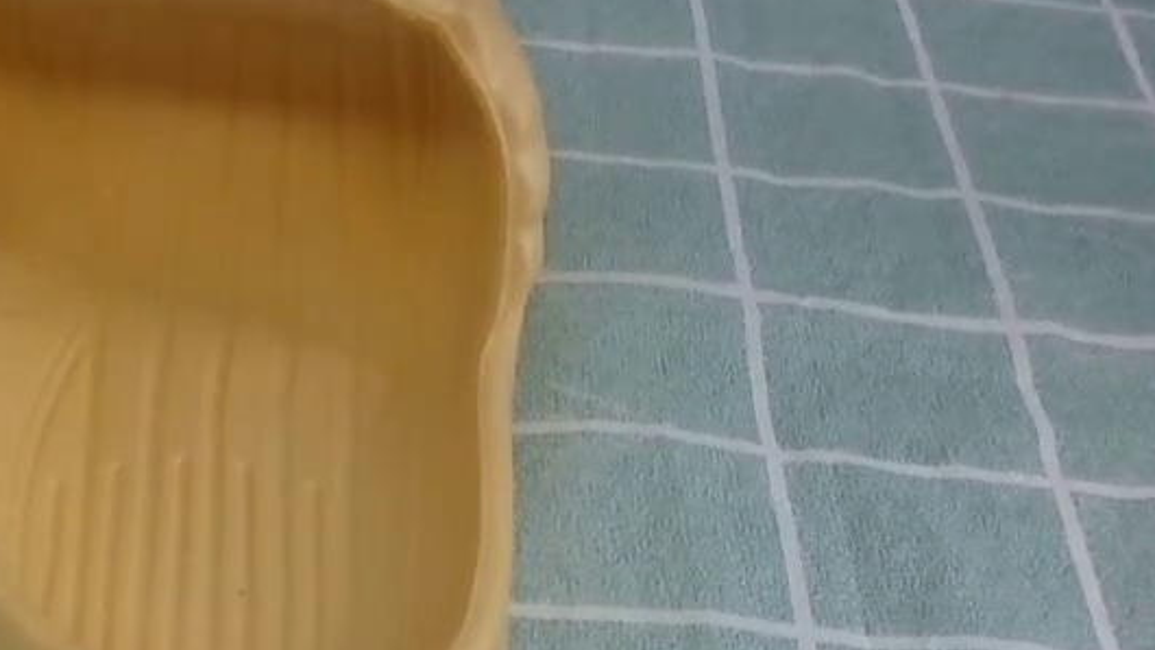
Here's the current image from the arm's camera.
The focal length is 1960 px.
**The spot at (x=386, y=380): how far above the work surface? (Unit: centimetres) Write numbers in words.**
Two centimetres.

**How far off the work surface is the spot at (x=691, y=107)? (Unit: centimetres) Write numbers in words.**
Zero centimetres.

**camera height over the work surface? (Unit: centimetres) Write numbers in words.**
Twenty-one centimetres.

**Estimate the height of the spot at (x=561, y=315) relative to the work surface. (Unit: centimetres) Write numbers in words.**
Zero centimetres.

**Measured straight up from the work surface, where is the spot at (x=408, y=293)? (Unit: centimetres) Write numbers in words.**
Two centimetres.

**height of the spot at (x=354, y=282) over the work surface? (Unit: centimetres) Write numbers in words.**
Two centimetres.

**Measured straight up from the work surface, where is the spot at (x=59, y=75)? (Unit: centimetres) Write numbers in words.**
Two centimetres.

